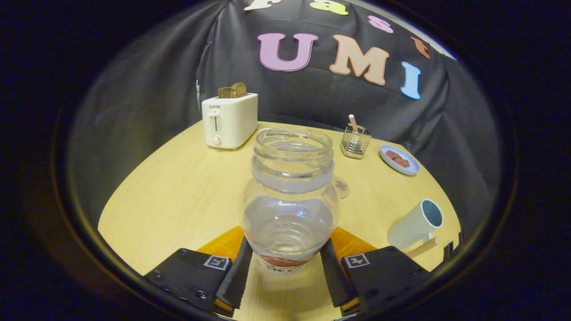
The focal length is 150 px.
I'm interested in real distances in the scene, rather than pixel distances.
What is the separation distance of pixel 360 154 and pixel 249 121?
0.383 m

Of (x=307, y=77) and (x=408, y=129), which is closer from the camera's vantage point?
(x=307, y=77)

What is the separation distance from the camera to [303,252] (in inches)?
3.09

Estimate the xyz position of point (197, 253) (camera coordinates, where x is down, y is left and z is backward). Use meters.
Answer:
(0.066, 0.061, -0.065)

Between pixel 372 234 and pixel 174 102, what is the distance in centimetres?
91.3

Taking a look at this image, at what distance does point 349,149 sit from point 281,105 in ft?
1.443

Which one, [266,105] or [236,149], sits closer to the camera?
[236,149]

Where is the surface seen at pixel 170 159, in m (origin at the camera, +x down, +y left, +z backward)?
(-0.021, 0.346, -0.320)

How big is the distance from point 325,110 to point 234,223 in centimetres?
71.2

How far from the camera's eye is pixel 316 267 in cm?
15.7

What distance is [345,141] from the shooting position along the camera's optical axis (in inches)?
18.73

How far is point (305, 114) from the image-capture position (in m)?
0.716

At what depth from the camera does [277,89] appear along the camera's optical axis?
0.630 meters

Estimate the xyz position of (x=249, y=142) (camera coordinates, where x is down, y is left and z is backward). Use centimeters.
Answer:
(-8.7, 12.9, -45.2)

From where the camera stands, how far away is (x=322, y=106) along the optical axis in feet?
2.236

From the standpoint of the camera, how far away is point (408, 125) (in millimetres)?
688

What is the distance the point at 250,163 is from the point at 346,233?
30.6cm

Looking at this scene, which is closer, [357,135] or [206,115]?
[206,115]

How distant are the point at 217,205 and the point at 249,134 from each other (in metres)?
0.280

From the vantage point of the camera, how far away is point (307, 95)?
25.49 inches

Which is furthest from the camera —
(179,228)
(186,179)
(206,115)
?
(206,115)

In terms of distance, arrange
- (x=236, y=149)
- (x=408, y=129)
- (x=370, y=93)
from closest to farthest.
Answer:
(x=236, y=149)
(x=370, y=93)
(x=408, y=129)

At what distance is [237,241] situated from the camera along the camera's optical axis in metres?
0.097
